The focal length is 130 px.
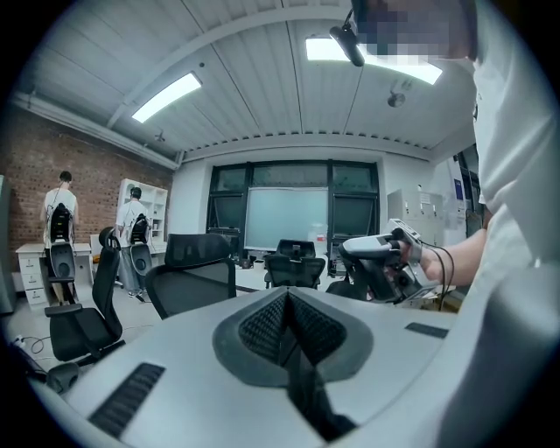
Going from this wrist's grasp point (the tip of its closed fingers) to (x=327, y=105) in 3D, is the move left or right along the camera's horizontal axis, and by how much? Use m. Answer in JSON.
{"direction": "right", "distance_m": 0.616}

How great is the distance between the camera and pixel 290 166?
266.3cm

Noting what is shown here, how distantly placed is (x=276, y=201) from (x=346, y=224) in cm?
143.3

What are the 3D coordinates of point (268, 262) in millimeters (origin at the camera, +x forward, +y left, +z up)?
(1137, 129, -357)

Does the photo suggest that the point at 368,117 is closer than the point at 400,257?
No

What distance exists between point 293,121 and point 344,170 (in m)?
1.372

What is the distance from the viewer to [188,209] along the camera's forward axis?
264.2 centimetres

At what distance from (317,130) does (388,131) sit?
49.80 inches

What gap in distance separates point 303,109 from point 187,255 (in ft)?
7.228

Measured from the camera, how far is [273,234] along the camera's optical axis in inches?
103.17

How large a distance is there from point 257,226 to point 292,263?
1.741 metres

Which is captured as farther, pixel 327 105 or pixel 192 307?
pixel 327 105

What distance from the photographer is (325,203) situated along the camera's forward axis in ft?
8.008

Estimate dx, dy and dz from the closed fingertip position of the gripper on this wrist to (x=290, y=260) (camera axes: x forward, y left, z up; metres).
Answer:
(0.939, -0.058, -0.252)

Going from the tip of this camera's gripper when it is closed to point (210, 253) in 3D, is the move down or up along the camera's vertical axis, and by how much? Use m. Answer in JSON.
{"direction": "down", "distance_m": 0.114}

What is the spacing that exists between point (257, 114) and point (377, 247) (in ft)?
7.677

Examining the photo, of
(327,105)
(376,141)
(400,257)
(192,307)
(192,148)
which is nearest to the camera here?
(400,257)

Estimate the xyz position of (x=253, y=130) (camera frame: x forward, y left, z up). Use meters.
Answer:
(2.082, 0.534, 1.670)

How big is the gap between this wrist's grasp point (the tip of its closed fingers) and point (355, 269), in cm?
13.8

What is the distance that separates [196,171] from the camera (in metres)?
2.668

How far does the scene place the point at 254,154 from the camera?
2.422m

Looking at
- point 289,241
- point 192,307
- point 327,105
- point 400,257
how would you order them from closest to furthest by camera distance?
point 400,257
point 192,307
point 289,241
point 327,105

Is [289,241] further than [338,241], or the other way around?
[338,241]

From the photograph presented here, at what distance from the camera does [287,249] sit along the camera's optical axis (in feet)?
3.659

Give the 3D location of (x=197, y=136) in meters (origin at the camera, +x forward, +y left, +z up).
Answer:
(2.093, 1.708, 1.720)

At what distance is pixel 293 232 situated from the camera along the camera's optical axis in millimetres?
2548

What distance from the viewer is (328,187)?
2401 millimetres
